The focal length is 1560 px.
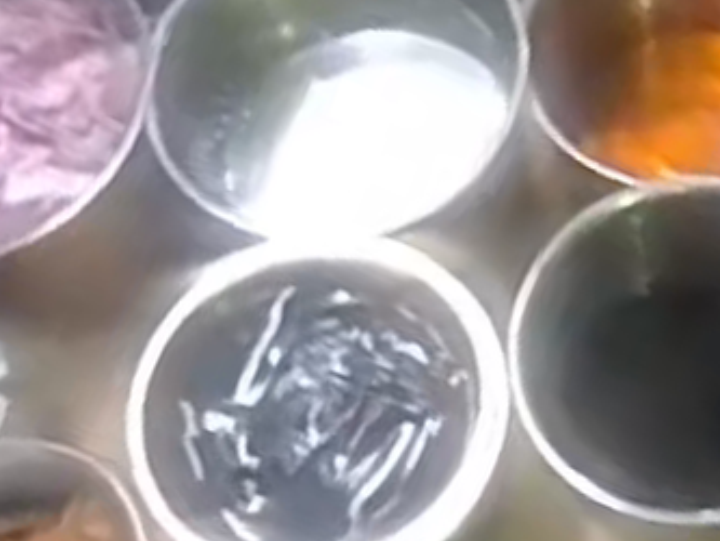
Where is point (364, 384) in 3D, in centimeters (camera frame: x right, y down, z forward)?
(0.3, 5.0, 69.8)

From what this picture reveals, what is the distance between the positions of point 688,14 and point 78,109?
0.309 m

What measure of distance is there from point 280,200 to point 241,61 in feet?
0.246

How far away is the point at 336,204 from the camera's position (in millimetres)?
855

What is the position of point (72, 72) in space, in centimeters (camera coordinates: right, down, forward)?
(-13.8, -9.7, 81.0)

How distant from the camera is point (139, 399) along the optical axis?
27.63 inches

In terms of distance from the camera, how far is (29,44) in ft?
2.706

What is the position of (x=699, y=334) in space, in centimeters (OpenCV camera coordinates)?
(17.5, 3.3, 79.3)

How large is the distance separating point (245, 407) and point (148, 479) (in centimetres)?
5.1

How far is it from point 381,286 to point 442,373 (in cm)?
4.7

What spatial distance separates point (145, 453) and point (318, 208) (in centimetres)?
20.3

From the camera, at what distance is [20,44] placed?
0.828 m

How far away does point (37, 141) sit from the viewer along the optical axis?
31.62 inches

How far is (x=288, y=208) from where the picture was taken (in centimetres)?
84.8

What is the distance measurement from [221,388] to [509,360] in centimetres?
13.2

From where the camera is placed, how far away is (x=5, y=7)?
0.850m

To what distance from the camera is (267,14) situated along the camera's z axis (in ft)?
2.700

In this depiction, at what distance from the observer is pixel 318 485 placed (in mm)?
691
